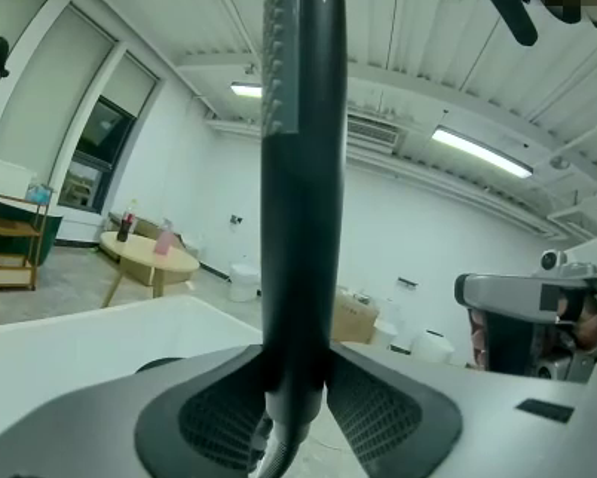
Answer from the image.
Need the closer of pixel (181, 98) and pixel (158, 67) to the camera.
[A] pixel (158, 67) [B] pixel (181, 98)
A
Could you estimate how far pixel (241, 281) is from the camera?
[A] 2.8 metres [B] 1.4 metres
A
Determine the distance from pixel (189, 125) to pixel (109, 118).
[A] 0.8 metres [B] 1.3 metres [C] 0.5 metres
B
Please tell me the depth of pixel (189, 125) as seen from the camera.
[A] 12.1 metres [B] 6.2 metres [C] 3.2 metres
C
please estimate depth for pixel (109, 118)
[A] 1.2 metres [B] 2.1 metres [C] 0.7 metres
B
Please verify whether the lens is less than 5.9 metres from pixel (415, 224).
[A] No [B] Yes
B
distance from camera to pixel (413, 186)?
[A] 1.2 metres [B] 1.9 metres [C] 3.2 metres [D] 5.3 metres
C
